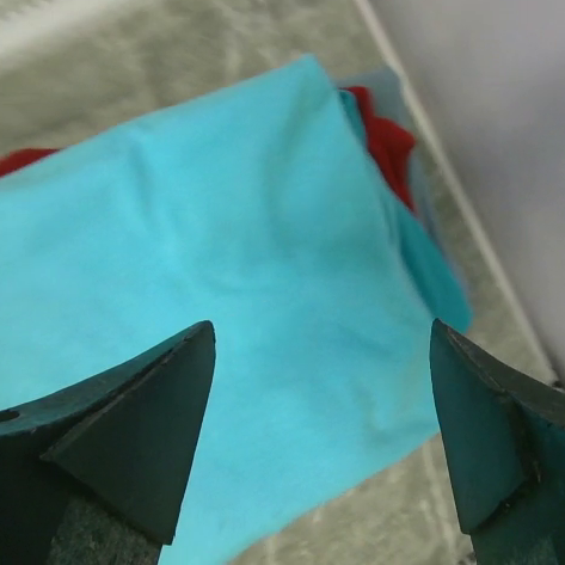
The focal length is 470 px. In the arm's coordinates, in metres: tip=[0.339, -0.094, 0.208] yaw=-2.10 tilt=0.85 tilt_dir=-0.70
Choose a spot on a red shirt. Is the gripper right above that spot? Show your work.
Red shirt: pixel (385, 137)
Where the gripper would land: (293, 303)
Offset right in the image: about 0.054 m
Offset up in the image: about 0.090 m
Image right, in the arm's axes = (cos(yaw), sin(yaw)) = (cos(-2.10), sin(-2.10)) = (-0.505, -0.863)
Image up, in the arm's axes = (-sin(yaw), cos(yaw)) = (0.863, -0.505)
Move = offset right * image right + offset up * image up = 0.054 * (-0.505, -0.863) + 0.090 * (0.863, -0.505) = (0.050, -0.092) m
Goal = tip + move = (0.339, -0.094) + (0.050, -0.092) = (0.389, -0.186) m
Distance to move = sqrt(0.050^2 + (-0.092)^2) = 0.105 m
Lined up (within 0.02 m)? 0.105 >= 0.02, so no
